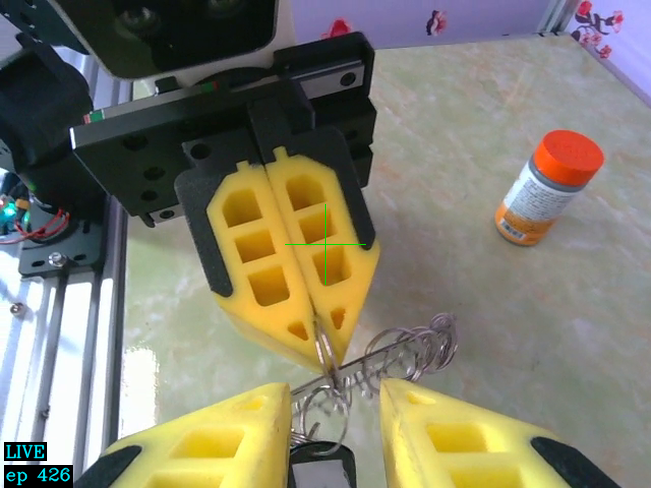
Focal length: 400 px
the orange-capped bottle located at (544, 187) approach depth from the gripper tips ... 26.2 cm.
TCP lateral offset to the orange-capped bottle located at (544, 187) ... Right: 18.6 cm.
